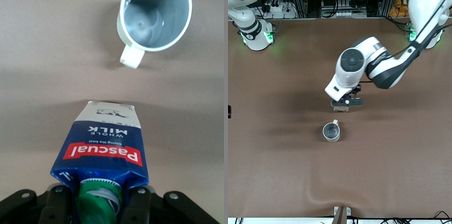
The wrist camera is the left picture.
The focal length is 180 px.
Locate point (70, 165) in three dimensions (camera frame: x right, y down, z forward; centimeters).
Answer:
(-2.5, 3.3, 11.2)

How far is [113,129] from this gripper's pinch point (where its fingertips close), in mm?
49

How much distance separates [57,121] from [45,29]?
0.155 m

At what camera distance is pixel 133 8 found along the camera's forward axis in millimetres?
280

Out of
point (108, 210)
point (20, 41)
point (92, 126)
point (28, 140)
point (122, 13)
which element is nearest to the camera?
point (108, 210)

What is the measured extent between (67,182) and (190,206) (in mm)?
74

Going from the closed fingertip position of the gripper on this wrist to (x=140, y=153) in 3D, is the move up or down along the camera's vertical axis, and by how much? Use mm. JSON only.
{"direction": "up", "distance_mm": 33}

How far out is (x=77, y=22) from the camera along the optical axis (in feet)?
0.941

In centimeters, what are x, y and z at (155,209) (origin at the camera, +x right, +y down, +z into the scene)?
(2.6, 5.8, 10.6)

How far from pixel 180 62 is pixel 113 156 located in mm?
249

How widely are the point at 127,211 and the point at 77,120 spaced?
0.105m

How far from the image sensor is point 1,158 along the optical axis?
356 millimetres

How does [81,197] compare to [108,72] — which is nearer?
[81,197]

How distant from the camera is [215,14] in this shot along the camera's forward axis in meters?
0.290

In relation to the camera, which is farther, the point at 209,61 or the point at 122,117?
the point at 209,61

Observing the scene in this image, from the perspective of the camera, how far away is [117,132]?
0.524 feet

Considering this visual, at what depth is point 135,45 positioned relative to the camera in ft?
0.687

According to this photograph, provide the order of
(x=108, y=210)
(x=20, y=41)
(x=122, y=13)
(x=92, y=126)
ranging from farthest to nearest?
(x=20, y=41), (x=122, y=13), (x=92, y=126), (x=108, y=210)

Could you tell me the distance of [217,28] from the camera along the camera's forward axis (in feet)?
0.972

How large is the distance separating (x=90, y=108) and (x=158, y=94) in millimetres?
154

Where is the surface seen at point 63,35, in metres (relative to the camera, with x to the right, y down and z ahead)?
(-0.078, -0.123, 0.292)

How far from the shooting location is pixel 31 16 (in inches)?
11.10

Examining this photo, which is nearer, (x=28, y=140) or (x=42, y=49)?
(x=42, y=49)

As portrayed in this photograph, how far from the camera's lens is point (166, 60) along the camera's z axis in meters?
0.309

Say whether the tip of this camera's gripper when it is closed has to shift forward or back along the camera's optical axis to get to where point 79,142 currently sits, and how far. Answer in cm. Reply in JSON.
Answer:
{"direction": "back", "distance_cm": 2.7}

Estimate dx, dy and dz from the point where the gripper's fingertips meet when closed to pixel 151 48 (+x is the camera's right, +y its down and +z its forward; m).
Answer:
(0.055, -0.139, 0.050)

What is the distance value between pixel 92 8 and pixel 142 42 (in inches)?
3.77
